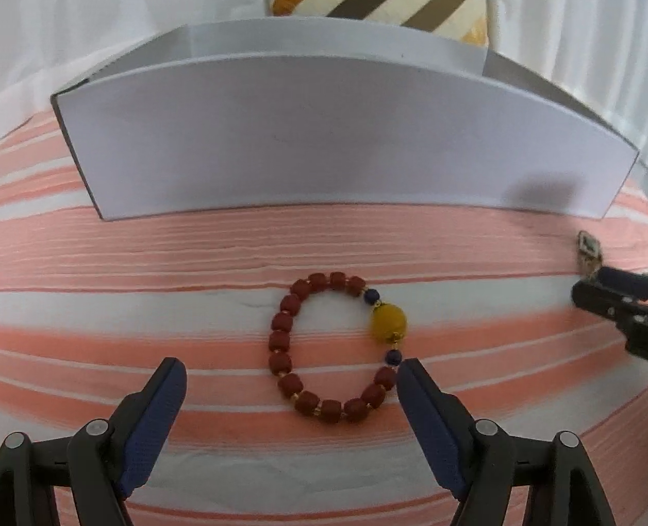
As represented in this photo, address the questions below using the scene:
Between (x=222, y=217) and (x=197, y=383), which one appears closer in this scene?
(x=197, y=383)

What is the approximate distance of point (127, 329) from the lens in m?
0.129

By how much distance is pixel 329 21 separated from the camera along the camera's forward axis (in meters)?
0.341

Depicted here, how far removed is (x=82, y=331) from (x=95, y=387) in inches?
1.36

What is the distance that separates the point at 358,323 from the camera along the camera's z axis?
14.5cm

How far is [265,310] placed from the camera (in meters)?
0.145

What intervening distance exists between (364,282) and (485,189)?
0.434ft

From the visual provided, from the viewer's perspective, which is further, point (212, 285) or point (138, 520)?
point (212, 285)

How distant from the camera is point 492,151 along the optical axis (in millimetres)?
185

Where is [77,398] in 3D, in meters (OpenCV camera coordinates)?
(-0.109, 0.060, 0.101)

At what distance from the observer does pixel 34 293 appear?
133mm

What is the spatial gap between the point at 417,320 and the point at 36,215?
0.290 metres

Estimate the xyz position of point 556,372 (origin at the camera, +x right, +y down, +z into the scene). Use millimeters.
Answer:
(129, 57, 132)

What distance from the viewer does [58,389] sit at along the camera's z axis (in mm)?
101

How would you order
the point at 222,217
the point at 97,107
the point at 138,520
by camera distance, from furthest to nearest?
the point at 222,217 → the point at 97,107 → the point at 138,520

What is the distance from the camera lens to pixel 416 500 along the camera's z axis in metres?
0.092

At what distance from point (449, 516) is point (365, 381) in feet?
0.231

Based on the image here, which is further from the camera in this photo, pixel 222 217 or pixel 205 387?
pixel 222 217

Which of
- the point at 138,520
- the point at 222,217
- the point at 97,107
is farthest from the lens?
the point at 222,217

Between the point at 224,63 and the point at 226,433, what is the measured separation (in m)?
0.164

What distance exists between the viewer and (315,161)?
0.180m

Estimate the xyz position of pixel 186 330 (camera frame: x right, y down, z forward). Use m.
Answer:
(-0.062, 0.031, 0.133)

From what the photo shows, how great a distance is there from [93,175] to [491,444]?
0.751ft
